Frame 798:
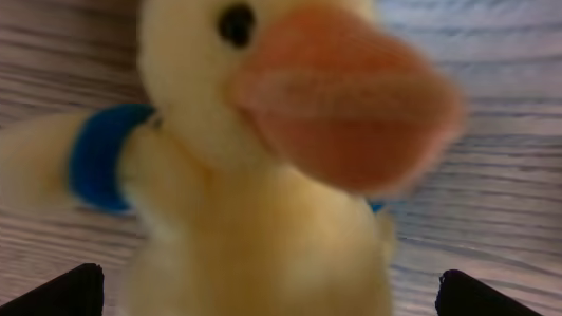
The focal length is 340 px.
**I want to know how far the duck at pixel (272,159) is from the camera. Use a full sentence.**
In this image, the depth of the duck at pixel (272,159) is roughly 6.5 centimetres.

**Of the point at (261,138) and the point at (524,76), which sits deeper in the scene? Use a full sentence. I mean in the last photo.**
Checking the point at (261,138) against the point at (524,76), the farther from the camera turns out to be the point at (524,76).

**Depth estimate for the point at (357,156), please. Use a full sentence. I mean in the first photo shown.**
The camera is separated from the point at (357,156) by 5.4 centimetres.

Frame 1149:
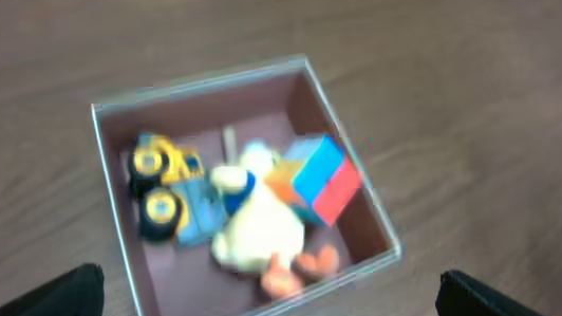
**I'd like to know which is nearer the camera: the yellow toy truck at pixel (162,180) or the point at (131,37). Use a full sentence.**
In the depth comparison of the yellow toy truck at pixel (162,180) and the point at (131,37), the closer one is the yellow toy truck at pixel (162,180).

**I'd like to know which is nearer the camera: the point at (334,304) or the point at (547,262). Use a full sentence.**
Of the point at (547,262) and the point at (334,304), the one nearer the lens is the point at (334,304).

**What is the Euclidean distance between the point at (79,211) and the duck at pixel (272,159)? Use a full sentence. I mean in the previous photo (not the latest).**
The distance from the point at (79,211) to the duck at pixel (272,159) is 10.8 centimetres.

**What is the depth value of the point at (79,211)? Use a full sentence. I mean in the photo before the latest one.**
The distance between the lens and the point at (79,211) is 13.5 centimetres.

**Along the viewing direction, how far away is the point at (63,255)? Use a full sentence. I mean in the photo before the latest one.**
Looking through the camera, the point at (63,255) is about 14.7 centimetres away.

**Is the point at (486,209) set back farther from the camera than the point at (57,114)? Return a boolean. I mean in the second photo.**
True

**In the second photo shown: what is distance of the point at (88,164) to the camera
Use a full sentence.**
The image puts the point at (88,164) at a depth of 33.4 centimetres.

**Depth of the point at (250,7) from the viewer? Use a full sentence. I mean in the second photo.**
The point at (250,7) lies at roughly 45.4 centimetres from the camera.

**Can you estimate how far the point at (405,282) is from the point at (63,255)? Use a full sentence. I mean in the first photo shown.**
The distance separating the point at (63,255) and the point at (405,282) is roughly 14.5 centimetres.

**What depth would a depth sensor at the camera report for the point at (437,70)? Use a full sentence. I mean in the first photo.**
Seen from the camera, the point at (437,70) lies at a depth of 9.9 centimetres.

